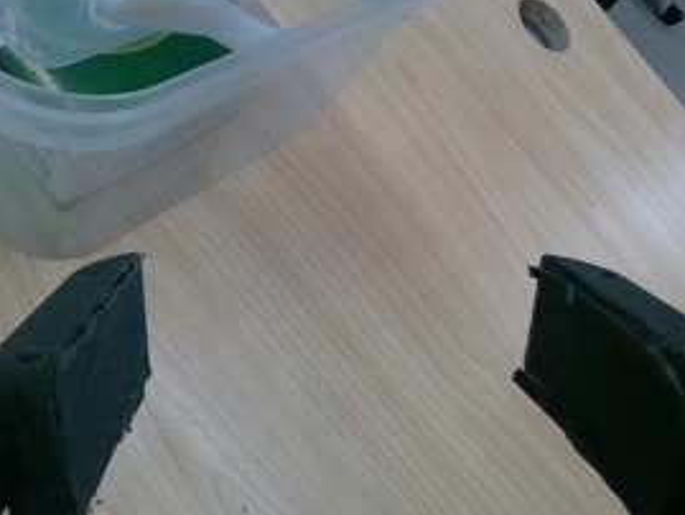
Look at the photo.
What's farther from the viewpoint: the box at pixel (120, 72) or point (355, 498)? Reply in plain English. Point (355, 498) is the farther one.
Find the depth of point (64, 44). Answer in inches. A rough figure will do. Reply in plain English. It's 6 inches away.
i need the depth for point (243, 488)
Answer in inches. A rough figure will do. Reply in plain English. 8 inches, roughly.
What distance is point (194, 276) from the camera at? Answer in inches. A rough figure will do. Reply in plain English. Estimated at 9 inches.
